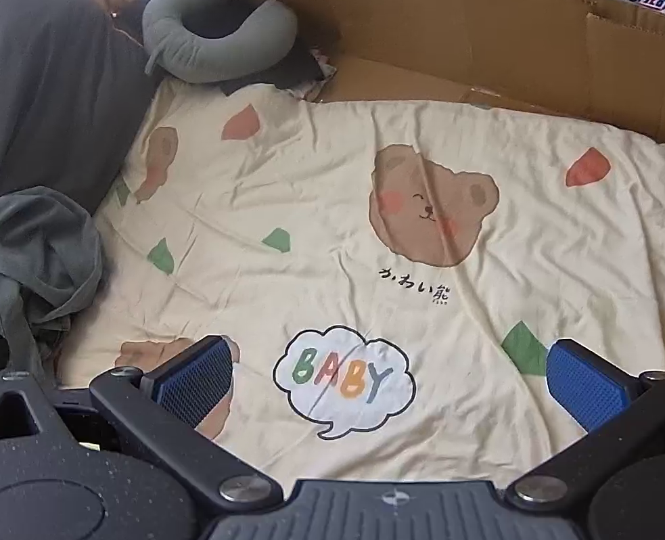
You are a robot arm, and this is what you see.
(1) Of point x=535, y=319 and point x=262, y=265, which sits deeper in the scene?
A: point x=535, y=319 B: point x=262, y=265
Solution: B
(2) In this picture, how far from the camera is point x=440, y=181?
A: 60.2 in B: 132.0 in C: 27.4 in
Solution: C
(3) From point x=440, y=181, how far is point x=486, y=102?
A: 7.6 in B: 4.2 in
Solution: A
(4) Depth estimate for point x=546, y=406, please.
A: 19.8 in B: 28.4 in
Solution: A
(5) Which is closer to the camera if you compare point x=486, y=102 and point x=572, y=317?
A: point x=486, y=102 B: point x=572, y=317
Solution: B
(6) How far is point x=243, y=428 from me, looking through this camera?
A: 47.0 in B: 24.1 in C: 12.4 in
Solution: B
